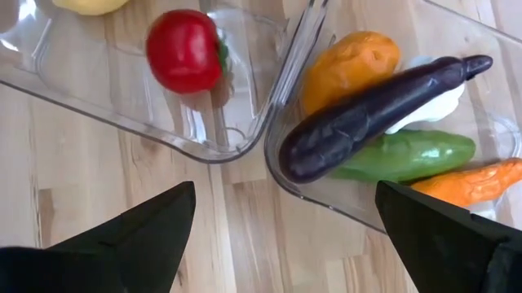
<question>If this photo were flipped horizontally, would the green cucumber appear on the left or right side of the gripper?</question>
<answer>left</answer>
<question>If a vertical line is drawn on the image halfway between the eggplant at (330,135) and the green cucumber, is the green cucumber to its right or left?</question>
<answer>right</answer>
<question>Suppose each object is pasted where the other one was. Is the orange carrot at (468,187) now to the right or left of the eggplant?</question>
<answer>left</answer>
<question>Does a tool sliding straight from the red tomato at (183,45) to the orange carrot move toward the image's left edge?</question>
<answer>no</answer>
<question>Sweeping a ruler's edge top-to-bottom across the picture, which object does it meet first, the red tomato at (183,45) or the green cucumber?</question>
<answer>the red tomato</answer>
